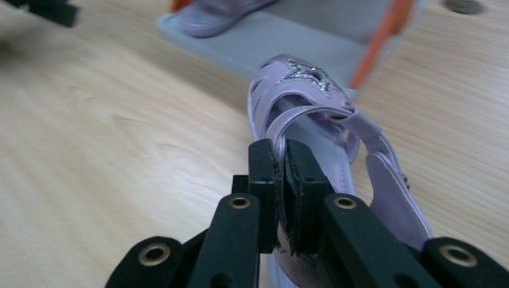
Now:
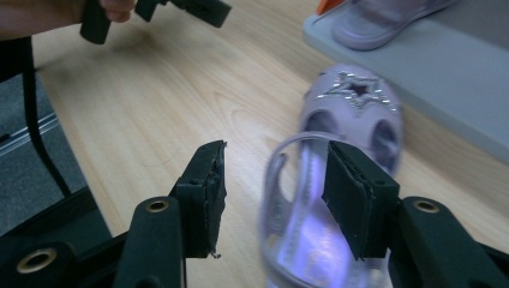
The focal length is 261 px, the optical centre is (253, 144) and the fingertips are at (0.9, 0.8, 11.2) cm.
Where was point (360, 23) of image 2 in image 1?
[198, 15]
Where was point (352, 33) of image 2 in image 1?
[193, 23]
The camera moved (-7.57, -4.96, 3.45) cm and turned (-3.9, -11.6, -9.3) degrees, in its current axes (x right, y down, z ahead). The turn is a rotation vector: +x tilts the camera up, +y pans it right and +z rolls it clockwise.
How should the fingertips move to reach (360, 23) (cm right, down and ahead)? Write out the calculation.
Match in image 1: (198, 15)
Lens distortion: small
Without the rotation = (198, 15) rotated by (3.9, 11.6, 9.3) degrees = (274, -9)
Shift in x = 274 - 360 = -86 px
Pixels from centre = 274 - 253 = 21 px
Depth = (focal length * move right - pixels from centre * move ahead) / shift = (261 * (-7.57) - 21 * 3.45) / (-86) = (-1975.77 - 72.45) / (-86) = -2048.22 / (-86) = 23.8 cm
Right of the camera ~ 9.9 cm
Down from the camera ~ -11.2 cm
Offset = (right, down, depth) - fingertips = (9.9, -11.2, 23.8) - (0.9, 0.8, 11.2) = (9.0, -12.0, 12.6) cm
Would the fingertips close on that exact spot? no
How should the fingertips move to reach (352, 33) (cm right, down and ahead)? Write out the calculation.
Match in image 1: (193, 23)
Lens distortion: small
Without the rotation = (193, 23) rotated by (3.9, 11.6, 9.3) degrees = (267, -1)
Shift in x = 267 - 352 = -85 px
Pixels from centre = 267 - 253 = 14 px
Depth = (focal length * move right - pixels from centre * move ahead) / shift = (261 * (-7.57) - 14 * 3.45) / (-85) = (-1975.77 - 48.3) / (-85) = -2024.07 / (-85) = 23.8 cm
Right of the camera = (x - centre x) * depth / focal length = (352 - 253) * 23.8 / 261 = 9.0 cm
Down from the camera = (y - centre y) * depth / focal length = (33 - 144) * 23.8 / 261 = -10.1 cm
Offset = (right, down, depth) - fingertips = (9.0, -10.1, 23.8) - (0.9, 0.8, 11.2) = (8.1, -10.9, 12.6) cm
Would the fingertips close on that exact spot? no
